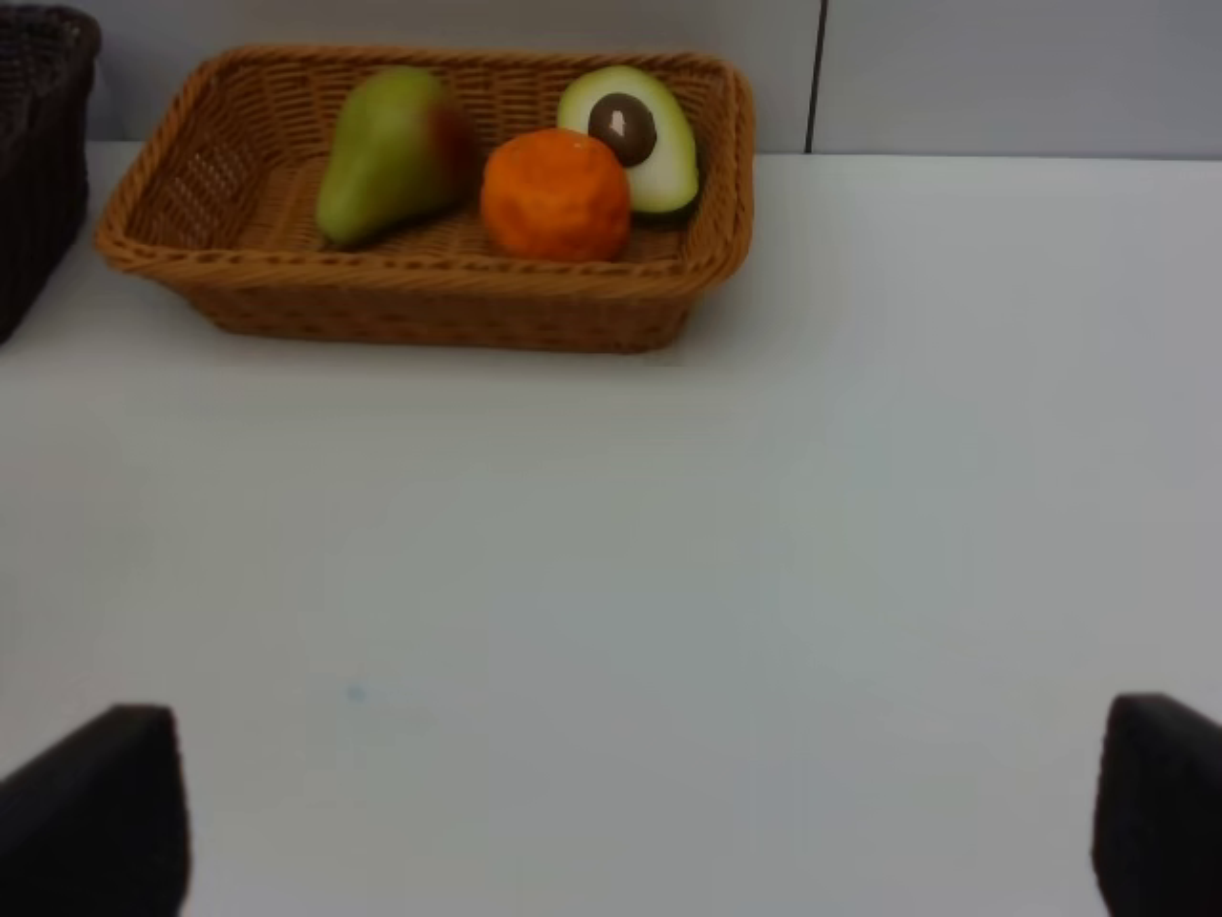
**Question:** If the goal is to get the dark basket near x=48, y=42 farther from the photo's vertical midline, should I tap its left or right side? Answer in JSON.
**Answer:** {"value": "right"}

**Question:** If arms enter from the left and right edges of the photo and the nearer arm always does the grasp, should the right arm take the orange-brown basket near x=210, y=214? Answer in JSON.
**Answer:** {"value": "no"}

